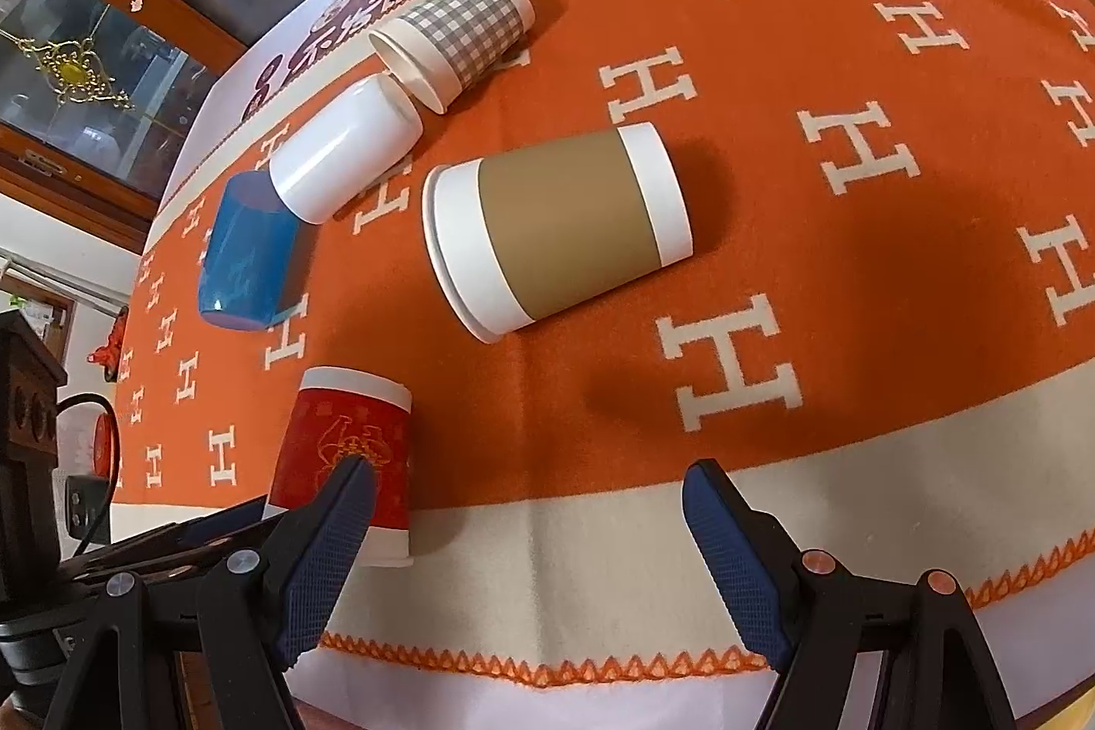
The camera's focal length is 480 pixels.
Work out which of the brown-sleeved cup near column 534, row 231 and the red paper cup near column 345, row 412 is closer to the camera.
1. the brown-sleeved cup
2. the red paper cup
1. the brown-sleeved cup
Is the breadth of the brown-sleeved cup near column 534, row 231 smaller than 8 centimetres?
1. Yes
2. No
1. Yes
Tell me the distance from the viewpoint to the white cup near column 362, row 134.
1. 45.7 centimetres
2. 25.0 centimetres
2. 25.0 centimetres
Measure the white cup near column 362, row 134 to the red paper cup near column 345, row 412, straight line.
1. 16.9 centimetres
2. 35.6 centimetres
1. 16.9 centimetres
